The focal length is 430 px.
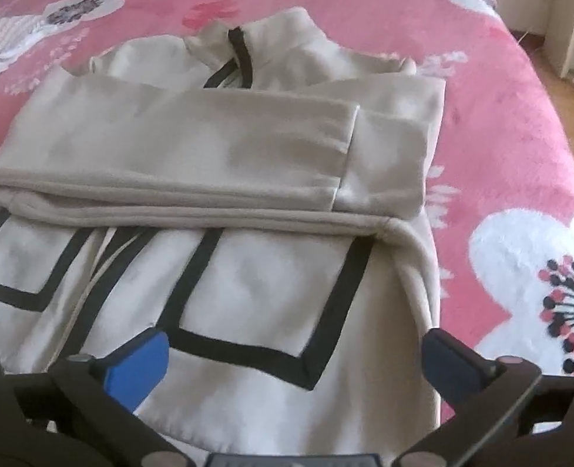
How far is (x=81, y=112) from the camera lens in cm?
42.8

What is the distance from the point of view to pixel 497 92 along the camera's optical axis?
418 millimetres

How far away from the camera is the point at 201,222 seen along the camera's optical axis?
0.324 m

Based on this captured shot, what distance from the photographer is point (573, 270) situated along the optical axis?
273 millimetres

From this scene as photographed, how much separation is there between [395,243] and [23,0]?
116.0cm

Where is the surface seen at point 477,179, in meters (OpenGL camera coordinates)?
(0.157, 0.044, -0.337)

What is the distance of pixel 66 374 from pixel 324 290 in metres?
0.207

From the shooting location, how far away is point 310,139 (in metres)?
0.361

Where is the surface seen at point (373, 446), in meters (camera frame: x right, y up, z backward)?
(0.044, -0.110, -0.205)

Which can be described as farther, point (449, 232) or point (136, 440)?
point (449, 232)

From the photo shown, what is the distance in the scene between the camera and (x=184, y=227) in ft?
1.077

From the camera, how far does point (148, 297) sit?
0.940 feet

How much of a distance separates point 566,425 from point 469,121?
0.379m

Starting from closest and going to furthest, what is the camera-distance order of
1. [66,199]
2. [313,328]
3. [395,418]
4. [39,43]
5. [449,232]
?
[395,418], [313,328], [449,232], [66,199], [39,43]

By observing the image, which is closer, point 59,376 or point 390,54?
point 59,376

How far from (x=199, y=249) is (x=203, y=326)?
0.065m

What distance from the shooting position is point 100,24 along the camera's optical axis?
2.106 ft

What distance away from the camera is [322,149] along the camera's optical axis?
34.9 cm

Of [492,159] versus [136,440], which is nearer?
[136,440]

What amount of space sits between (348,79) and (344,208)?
15.5cm

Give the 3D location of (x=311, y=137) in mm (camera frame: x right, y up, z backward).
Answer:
(20, 80, -362)

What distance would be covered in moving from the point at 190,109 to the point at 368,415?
0.327 m

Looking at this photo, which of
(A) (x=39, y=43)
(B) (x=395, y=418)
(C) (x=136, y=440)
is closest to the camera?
(C) (x=136, y=440)
